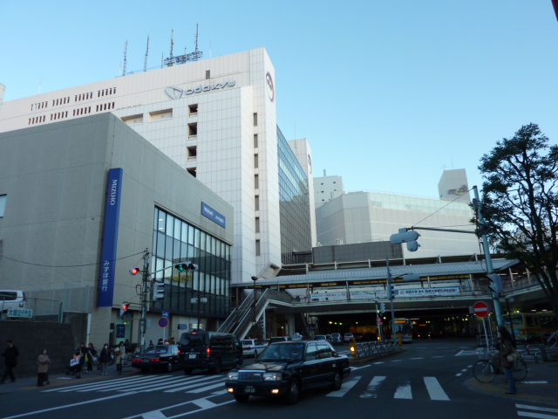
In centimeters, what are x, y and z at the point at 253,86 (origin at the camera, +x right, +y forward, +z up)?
(-421, 6931, 2004)

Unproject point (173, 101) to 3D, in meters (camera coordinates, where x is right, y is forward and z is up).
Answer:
(-16.89, 67.56, 17.17)

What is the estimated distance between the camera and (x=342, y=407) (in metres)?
10.3

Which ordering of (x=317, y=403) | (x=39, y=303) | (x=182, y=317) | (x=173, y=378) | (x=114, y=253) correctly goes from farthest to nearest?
(x=182, y=317) > (x=114, y=253) > (x=39, y=303) > (x=173, y=378) > (x=317, y=403)

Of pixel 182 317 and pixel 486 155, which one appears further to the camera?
pixel 182 317

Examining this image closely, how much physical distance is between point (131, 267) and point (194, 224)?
12.1m

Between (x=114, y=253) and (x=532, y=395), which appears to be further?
(x=114, y=253)

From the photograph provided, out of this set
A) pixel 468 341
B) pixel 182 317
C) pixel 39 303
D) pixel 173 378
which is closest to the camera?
pixel 173 378

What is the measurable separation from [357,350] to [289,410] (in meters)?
15.2

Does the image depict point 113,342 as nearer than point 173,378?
No

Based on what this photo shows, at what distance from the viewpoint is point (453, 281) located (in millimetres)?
63281

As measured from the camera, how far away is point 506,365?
38.9 ft

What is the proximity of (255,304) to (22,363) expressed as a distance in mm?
25114

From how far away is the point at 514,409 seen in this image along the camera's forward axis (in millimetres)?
9734

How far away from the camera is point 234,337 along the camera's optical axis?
2281 cm

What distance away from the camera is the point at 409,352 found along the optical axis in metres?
34.2

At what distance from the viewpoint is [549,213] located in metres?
18.3

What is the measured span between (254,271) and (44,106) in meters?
50.3

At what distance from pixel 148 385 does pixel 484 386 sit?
1193 centimetres

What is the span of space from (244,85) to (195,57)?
15149 mm

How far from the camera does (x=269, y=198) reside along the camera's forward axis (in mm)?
66750

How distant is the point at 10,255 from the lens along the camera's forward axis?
3203cm

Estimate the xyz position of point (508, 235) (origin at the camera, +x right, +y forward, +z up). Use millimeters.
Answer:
(10360, 19109, -1160)
